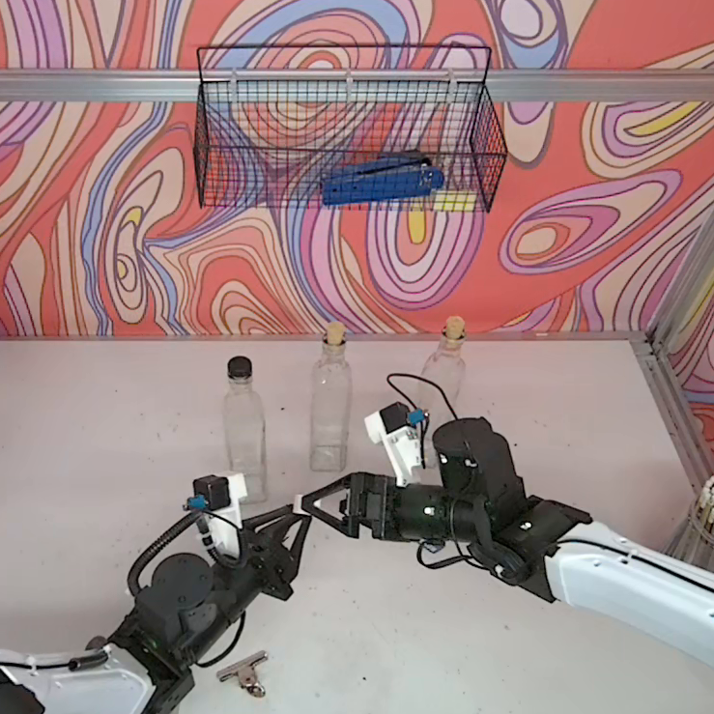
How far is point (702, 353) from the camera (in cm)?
115.4
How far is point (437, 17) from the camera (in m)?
0.878
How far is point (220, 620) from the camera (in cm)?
71.3
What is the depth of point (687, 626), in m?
0.506
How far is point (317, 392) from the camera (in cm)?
94.6
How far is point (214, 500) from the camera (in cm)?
71.6
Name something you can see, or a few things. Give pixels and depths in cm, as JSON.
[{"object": "blue plastic tool in basket", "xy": [406, 179], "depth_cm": 91.6}, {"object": "small metal clip", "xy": [244, 670], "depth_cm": 87.0}]
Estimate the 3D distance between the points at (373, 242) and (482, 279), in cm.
19.7
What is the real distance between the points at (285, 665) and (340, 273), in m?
0.622
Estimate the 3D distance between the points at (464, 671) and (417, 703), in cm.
7.4
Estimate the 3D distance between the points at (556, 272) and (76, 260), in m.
0.780
